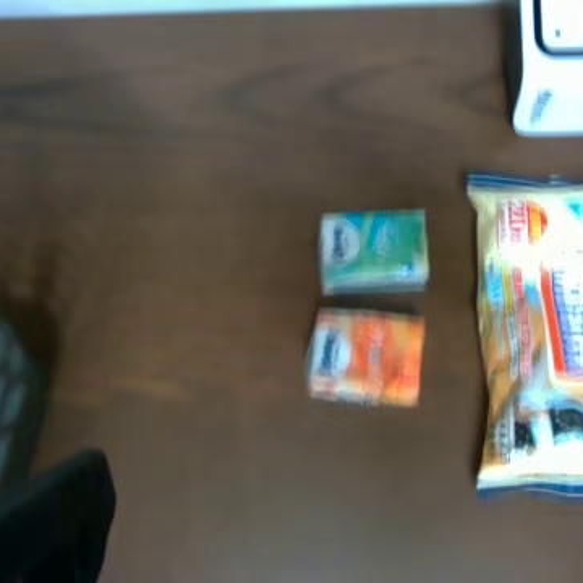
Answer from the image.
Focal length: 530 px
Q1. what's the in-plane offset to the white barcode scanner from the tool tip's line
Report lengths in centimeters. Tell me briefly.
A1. Shift 15.0 cm right and 5.2 cm up.

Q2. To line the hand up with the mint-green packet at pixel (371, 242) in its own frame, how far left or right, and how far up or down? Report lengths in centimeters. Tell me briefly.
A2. Shift 0.5 cm right and 5.7 cm down.

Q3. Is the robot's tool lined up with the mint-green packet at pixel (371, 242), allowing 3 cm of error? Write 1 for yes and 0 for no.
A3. 0

